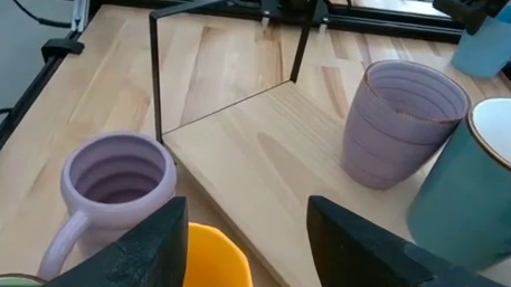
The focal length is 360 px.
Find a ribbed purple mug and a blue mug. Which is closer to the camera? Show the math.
Ribbed purple mug: pixel (410, 102), depth ≈ 34.7 cm
Blue mug: pixel (486, 48), depth ≈ 58.7 cm
Depths: 34.7 < 58.7
Closer: ribbed purple mug
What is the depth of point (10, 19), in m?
2.273
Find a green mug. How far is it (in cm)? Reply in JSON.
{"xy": [494, 201], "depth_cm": 24.7}
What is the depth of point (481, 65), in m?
0.605
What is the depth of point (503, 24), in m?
0.557
